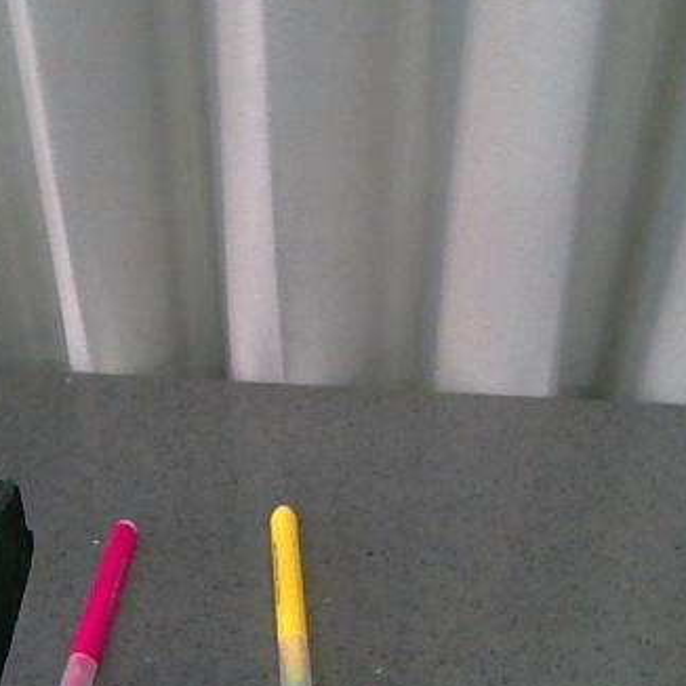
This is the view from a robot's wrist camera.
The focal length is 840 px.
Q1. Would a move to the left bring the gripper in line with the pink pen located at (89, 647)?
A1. yes

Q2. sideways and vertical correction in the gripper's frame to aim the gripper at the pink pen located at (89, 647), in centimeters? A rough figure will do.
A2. left by 11cm and down by 29cm

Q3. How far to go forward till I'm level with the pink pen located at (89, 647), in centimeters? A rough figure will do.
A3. 21cm

